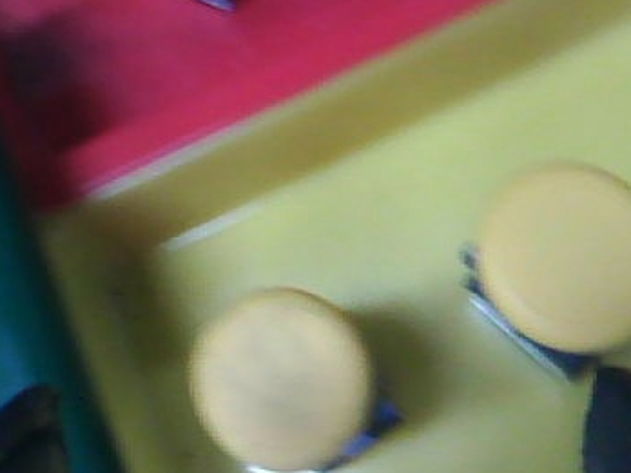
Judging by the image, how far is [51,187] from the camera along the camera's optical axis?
0.818 feet

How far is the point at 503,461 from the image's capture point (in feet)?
0.81

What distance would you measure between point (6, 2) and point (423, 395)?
190mm

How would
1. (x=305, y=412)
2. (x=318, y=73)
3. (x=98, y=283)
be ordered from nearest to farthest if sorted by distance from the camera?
(x=305, y=412), (x=318, y=73), (x=98, y=283)

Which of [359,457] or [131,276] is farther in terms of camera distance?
[131,276]

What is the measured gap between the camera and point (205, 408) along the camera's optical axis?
192 mm

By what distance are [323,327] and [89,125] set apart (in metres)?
0.14

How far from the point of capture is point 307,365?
188 mm

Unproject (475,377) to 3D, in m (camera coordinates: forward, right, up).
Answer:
(0.254, 0.045, -0.040)

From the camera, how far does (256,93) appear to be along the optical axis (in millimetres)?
249

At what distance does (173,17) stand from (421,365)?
0.451 feet

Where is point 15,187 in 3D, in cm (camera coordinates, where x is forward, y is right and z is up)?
(22.5, -7.5, 1.2)

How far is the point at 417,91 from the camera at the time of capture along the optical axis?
0.26 metres

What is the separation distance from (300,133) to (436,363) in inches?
3.02

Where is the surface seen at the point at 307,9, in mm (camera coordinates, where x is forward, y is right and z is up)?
(283, -3, 72)

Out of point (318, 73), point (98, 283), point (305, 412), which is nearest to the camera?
point (305, 412)

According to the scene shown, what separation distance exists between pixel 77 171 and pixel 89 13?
72 mm

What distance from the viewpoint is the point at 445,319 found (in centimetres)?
25.9

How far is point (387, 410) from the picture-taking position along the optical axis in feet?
0.77

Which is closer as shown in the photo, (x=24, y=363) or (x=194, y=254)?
(x=24, y=363)

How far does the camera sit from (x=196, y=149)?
250mm

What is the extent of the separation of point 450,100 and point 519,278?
96mm
